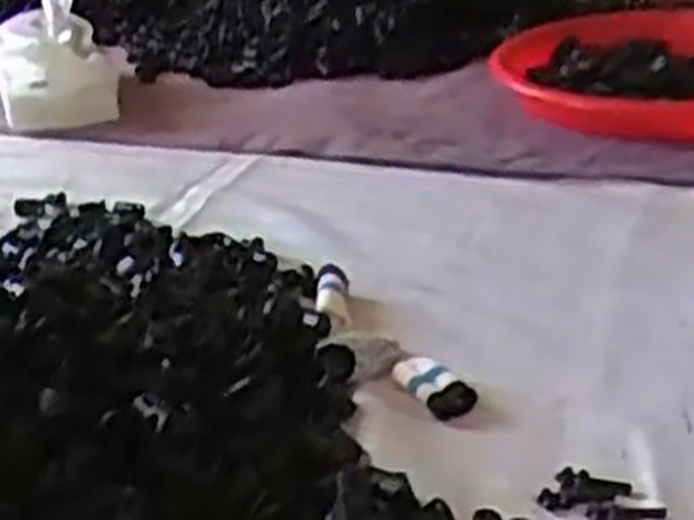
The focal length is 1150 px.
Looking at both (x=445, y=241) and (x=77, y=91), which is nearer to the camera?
(x=445, y=241)

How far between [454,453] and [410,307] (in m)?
0.128

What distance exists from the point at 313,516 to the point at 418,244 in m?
0.258

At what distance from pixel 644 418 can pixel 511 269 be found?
0.142m

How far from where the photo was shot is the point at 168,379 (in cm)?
45.5

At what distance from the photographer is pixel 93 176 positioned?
0.790 meters

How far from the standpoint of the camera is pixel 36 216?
2.387 ft

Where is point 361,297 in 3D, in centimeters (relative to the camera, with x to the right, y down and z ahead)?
(0.8, 2.0, 60.2)

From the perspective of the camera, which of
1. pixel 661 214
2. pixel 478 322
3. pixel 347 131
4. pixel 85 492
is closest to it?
pixel 85 492

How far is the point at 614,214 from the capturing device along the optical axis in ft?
2.121

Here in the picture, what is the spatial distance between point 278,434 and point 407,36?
0.501 meters

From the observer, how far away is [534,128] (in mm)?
719

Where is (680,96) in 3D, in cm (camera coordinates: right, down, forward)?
(19.6, -9.6, 69.0)

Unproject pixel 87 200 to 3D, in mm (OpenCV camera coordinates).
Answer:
(-170, -39, 744)

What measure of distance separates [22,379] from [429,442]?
0.172 meters

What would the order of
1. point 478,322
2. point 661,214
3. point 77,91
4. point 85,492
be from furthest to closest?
point 77,91, point 661,214, point 478,322, point 85,492

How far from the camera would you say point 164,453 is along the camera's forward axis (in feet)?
1.382

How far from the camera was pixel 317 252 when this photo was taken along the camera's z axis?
66.3cm

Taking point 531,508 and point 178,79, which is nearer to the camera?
point 531,508

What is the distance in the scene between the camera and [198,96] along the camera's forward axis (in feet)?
2.949

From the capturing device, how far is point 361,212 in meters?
0.694

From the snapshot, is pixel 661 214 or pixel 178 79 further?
pixel 178 79

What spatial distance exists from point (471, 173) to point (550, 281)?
0.132m
